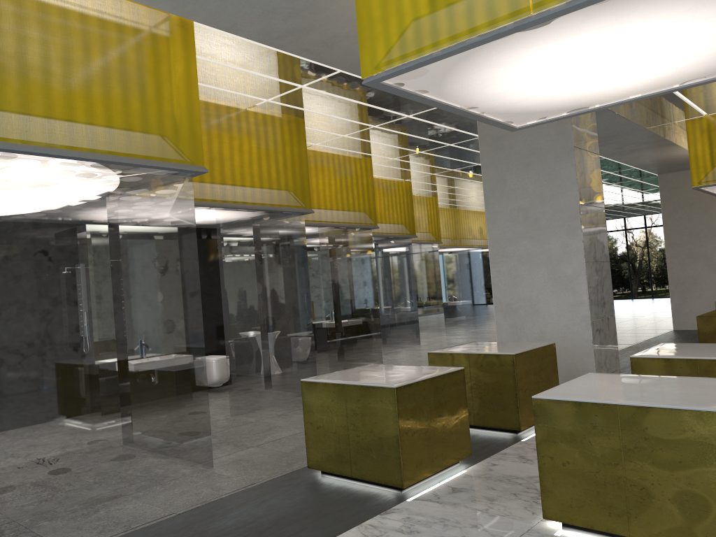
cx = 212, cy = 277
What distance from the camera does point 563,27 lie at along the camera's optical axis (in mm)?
4746

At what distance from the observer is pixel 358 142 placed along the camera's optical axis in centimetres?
1529

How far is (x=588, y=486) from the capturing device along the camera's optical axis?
488 centimetres

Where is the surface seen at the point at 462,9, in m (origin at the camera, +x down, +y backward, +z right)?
(-2.22, -4.93, 2.07)

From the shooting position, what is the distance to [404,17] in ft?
17.5

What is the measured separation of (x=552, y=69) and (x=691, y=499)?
386 centimetres

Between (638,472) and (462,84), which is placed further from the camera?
(462,84)

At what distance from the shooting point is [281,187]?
12143mm

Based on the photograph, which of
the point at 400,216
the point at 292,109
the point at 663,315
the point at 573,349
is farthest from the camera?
the point at 663,315

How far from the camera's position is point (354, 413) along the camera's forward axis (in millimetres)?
6593

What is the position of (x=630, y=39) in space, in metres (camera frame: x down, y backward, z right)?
(-2.03, -5.09, 3.57)

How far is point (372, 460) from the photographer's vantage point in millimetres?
6432

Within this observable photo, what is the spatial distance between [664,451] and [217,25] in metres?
5.93

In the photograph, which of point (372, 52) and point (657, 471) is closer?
point (657, 471)

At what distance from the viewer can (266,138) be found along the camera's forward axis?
1197cm

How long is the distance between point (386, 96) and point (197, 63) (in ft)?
14.2

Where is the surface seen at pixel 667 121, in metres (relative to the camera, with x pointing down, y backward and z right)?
(-3.95, -15.10, 11.51)

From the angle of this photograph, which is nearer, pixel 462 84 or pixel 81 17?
pixel 462 84

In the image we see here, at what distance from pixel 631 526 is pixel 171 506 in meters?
4.13

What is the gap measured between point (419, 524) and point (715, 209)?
2075 cm

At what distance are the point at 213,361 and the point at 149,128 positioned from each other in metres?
7.44

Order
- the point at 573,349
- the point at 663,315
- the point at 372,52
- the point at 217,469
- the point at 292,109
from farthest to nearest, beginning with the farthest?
the point at 663,315
the point at 292,109
the point at 573,349
the point at 217,469
the point at 372,52

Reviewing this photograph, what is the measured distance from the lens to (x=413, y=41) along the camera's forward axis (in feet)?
17.3
